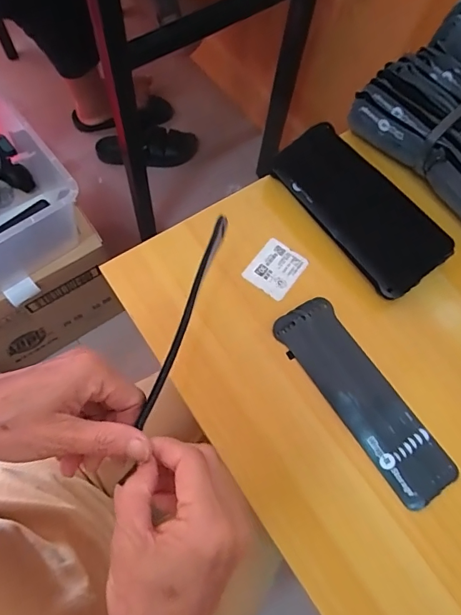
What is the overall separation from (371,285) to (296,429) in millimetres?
168

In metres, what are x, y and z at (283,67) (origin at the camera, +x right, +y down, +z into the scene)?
(0.098, -0.446, 0.784)

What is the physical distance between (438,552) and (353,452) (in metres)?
0.104

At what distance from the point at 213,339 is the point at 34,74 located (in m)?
1.086

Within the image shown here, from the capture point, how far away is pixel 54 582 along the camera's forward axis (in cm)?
29.7

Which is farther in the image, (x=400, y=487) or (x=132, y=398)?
(x=400, y=487)

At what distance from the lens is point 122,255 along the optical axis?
0.451 meters

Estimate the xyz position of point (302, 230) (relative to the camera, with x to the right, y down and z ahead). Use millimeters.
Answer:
(80, -85, 479)

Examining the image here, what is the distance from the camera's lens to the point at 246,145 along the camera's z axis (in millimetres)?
1137

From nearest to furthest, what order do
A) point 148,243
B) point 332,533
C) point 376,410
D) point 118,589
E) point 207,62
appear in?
1. point 118,589
2. point 332,533
3. point 376,410
4. point 148,243
5. point 207,62

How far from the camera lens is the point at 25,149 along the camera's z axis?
73.5 cm

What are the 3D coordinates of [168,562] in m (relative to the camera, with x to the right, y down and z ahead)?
(-0.030, 0.122, 0.213)

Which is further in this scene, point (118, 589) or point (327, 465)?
point (327, 465)

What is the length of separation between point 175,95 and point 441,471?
1.152 m

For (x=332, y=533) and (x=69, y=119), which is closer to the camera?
(x=332, y=533)

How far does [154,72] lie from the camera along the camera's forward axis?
114.3cm

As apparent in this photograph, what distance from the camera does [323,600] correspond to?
0.357m

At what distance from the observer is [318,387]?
41.9 cm

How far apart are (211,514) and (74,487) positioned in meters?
0.252

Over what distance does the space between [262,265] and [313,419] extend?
162 millimetres

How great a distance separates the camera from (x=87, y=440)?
0.803 ft

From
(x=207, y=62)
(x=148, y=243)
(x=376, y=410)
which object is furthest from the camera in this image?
(x=207, y=62)

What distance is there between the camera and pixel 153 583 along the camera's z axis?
213 mm
